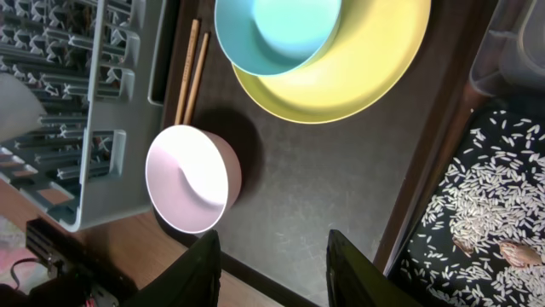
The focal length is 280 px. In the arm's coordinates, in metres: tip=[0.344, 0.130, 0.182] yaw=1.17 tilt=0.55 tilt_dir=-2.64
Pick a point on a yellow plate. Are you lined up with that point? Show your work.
Yellow plate: at (324, 92)
Where the gripper would land: (357, 171)
Offset right in the picture: about -0.032 m
Offset up in the picture: about 0.075 m
Picture right, in the arm's axes = (cos(yaw), sin(yaw)) = (cos(1.17), sin(1.17)) = (0.390, 0.921)
Picture up, in the arm's axes = (-sin(yaw), cos(yaw)) = (-0.921, 0.390)
Move = offset right * picture right + offset up * picture up = -0.032 * (0.390, 0.921) + 0.075 * (-0.921, 0.390) = (-0.082, 0.000) m
New position = tip + move = (0.344, 0.130) + (-0.082, 0.000) = (0.262, 0.130) m
Distance to move = sqrt((-0.082)^2 + 0.000^2) = 0.082 m
Lined up (within 0.02 m)? 0.082 >= 0.02, so no
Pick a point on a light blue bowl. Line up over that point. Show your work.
Light blue bowl: at (277, 33)
Where the gripper would land: (357, 171)
Offset right in the picture: about -0.082 m
Offset up in the picture: about 0.136 m
Picture right, in the arm's axes = (cos(yaw), sin(yaw)) = (cos(1.17), sin(1.17)) = (0.390, 0.921)
Picture up, in the arm's axes = (-sin(yaw), cos(yaw)) = (-0.921, 0.390)
Move = offset right * picture right + offset up * picture up = -0.082 * (0.390, 0.921) + 0.136 * (-0.921, 0.390) = (-0.157, -0.022) m
New position = tip + move = (0.344, 0.130) + (-0.157, -0.022) = (0.187, 0.108) m
Distance to move = sqrt((-0.157)^2 + (-0.022)^2) = 0.159 m
Already lined up (within 0.02 m)? 0.159 >= 0.02, so no
